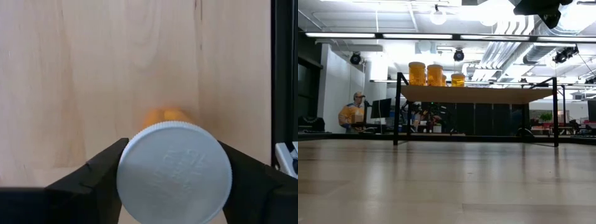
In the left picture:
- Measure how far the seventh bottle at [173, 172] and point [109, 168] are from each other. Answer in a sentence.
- The vector from the seventh bottle at [173, 172] to point [109, 168] has a length of 0.024 metres.
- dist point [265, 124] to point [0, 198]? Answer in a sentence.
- The distance separating point [265, 124] and point [0, 198] is roughly 0.168 metres.
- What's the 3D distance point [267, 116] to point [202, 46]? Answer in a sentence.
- The segment joining point [267, 116] and point [202, 46] has a length of 0.074 metres.
